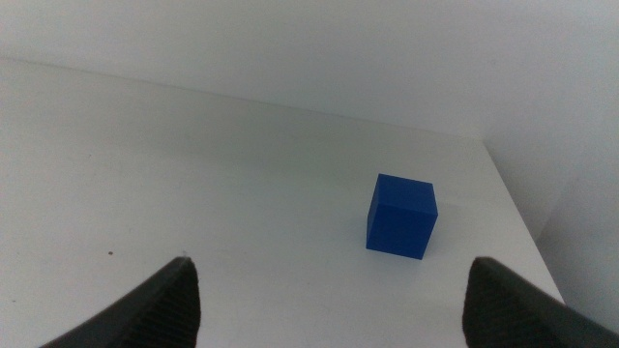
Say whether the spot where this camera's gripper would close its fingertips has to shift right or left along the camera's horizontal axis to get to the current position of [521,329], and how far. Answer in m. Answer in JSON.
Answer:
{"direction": "right", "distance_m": 0.038}

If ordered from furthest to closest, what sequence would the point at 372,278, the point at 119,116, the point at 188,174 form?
the point at 119,116, the point at 188,174, the point at 372,278

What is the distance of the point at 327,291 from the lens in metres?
0.335

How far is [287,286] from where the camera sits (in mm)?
333

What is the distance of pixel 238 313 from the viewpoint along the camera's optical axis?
0.305 meters

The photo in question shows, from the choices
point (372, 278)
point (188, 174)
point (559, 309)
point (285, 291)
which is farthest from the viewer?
point (188, 174)

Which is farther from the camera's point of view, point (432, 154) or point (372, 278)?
point (432, 154)

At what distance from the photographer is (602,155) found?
58.1 centimetres

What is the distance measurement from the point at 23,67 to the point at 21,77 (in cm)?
4.0

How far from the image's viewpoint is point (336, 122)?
616 mm

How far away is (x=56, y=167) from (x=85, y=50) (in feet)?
0.892

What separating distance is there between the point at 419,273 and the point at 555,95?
0.368 metres

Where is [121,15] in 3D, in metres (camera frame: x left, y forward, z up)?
(0.245, 0.592, 0.216)

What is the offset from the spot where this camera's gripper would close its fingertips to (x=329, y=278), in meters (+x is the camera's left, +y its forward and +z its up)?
(-0.013, 0.228, -0.049)

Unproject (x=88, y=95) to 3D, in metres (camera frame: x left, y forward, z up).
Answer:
(0.279, 0.572, 0.106)

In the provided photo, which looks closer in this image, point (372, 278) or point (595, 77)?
point (372, 278)

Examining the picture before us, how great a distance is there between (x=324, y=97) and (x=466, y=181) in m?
0.224

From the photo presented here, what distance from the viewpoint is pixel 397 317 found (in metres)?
0.323

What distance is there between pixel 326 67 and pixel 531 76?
0.267 m

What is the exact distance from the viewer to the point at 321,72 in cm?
59.9

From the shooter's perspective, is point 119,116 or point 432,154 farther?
point 432,154

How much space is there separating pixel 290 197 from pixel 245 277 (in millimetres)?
121

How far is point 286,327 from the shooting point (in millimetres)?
302

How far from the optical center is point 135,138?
49.4 centimetres

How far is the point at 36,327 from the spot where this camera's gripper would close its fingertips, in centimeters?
24.0

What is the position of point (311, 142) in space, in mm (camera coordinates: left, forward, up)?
(-11, 548, 42)

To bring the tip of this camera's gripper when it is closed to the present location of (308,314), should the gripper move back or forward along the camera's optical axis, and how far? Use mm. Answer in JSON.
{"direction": "forward", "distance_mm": 195}
